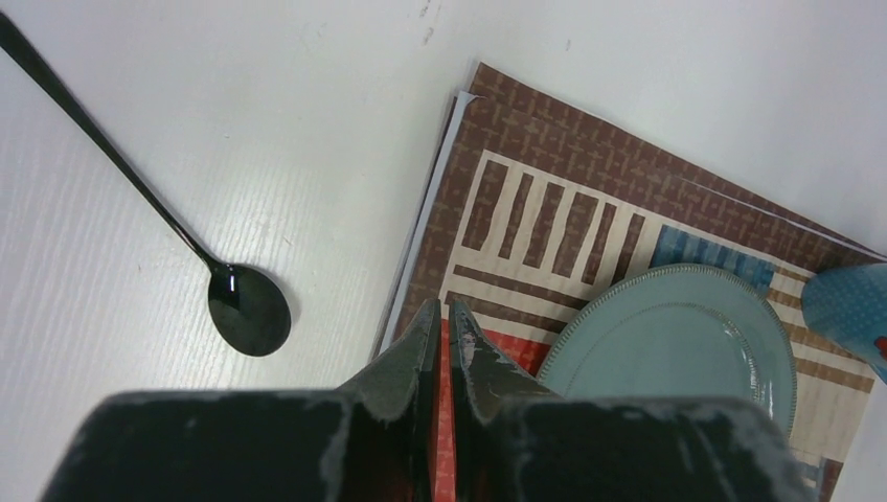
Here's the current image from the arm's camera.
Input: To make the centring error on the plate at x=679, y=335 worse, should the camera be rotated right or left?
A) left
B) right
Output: A
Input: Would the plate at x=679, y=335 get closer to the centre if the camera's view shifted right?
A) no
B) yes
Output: B
